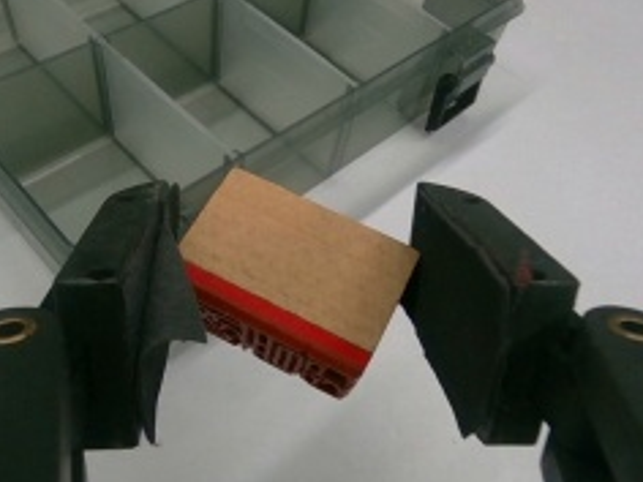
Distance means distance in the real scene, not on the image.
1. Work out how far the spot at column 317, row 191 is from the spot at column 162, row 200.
around 11.8 cm
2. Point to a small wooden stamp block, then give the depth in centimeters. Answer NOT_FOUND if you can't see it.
column 295, row 270, 10.0 cm
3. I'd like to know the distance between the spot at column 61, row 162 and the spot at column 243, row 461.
around 11.8 cm
